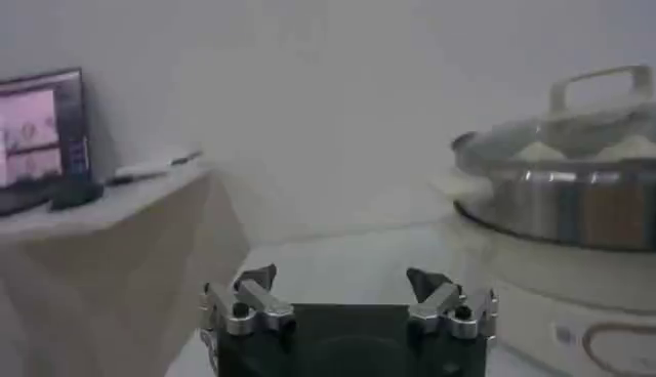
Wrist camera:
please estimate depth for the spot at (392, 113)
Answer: About 69.7cm.
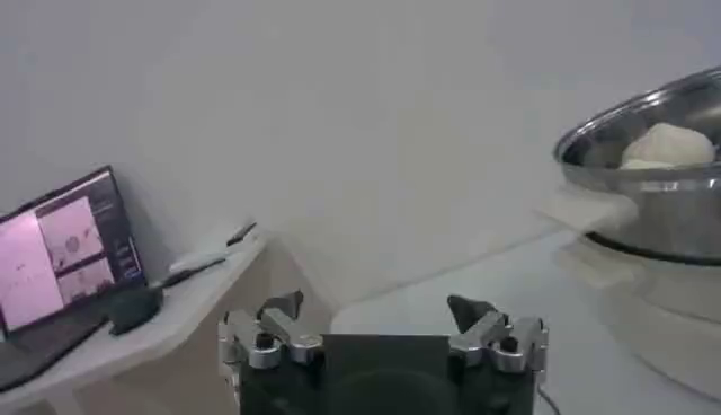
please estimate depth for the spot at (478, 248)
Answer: About 70.8cm.
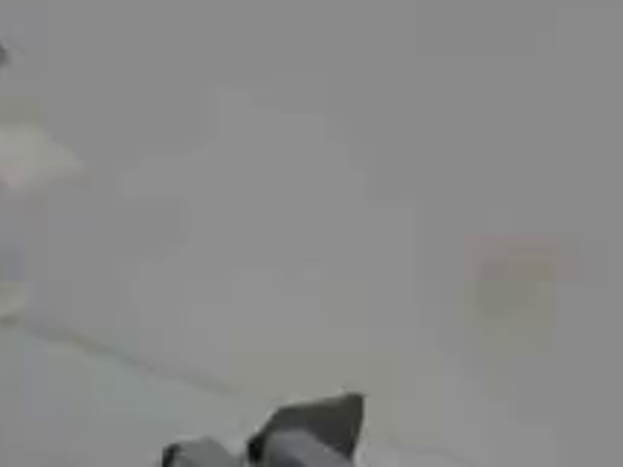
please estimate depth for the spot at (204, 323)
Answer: About 71.3cm.
